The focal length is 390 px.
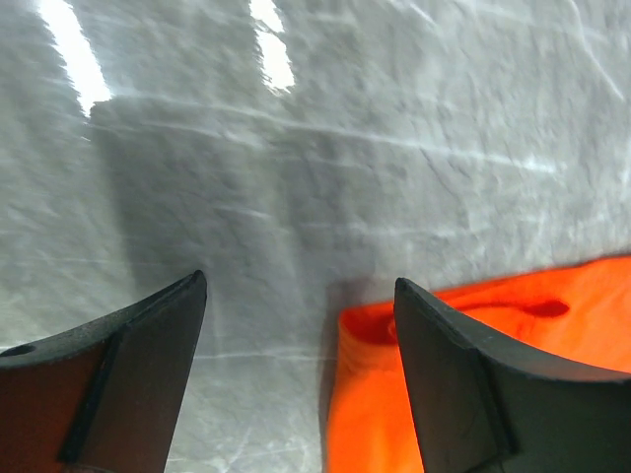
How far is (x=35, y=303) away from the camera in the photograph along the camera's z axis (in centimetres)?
13.9

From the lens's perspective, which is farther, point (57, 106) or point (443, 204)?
point (443, 204)

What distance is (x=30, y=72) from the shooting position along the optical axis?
0.11 metres

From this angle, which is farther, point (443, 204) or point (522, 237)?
point (522, 237)

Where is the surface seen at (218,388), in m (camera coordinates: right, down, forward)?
(-0.044, 0.070, 0.179)

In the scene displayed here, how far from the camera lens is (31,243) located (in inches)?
5.12

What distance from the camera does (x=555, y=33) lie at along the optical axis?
0.478 ft

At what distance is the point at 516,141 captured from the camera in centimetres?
16.2

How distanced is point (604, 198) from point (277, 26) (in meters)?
0.18

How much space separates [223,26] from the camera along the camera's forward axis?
11.7 cm

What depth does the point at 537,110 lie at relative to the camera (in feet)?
0.52

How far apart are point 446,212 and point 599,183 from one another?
84 millimetres

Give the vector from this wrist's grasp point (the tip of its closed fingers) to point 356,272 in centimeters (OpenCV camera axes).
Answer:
(2.4, -0.3, 2.0)

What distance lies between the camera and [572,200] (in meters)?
0.18

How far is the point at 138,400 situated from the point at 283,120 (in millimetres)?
96

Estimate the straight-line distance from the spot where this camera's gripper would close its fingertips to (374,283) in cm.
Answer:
4.2

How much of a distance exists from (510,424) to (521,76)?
0.14 metres

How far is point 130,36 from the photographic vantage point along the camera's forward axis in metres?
0.11

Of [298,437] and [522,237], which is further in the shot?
[298,437]

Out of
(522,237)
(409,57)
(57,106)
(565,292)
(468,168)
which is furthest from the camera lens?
(565,292)

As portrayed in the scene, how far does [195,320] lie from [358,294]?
7.3cm

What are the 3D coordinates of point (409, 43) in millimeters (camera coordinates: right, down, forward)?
(33, -68, 134)

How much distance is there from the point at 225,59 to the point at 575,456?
0.13 meters

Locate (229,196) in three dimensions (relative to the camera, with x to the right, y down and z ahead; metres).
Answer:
(-0.031, -0.015, 0.141)

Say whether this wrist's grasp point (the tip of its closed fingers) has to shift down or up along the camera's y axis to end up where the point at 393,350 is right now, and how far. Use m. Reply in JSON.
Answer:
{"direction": "down", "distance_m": 0.036}

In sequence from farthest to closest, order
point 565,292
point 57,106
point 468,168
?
point 565,292 → point 468,168 → point 57,106

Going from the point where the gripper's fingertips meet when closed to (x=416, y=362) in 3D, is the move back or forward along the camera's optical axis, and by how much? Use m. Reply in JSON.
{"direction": "back", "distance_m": 0.031}
